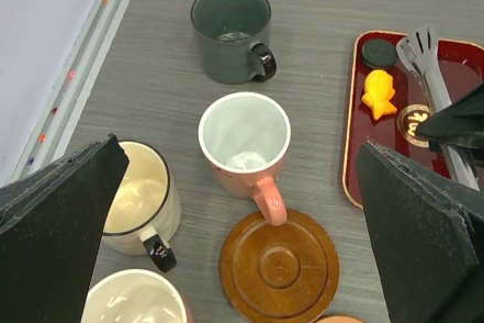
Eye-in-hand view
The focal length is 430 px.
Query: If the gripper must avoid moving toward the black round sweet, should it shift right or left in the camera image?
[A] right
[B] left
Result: [B] left
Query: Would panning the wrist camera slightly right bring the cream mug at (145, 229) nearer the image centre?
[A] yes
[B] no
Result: [B] no
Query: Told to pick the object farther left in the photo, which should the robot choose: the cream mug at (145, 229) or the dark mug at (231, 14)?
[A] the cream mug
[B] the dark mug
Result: [A] the cream mug
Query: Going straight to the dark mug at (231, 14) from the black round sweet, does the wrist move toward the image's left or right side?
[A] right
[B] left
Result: [B] left
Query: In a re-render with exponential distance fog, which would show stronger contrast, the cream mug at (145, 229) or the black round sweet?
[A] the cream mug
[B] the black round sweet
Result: [A] the cream mug
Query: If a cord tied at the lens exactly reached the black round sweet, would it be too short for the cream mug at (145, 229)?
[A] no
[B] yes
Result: [A] no
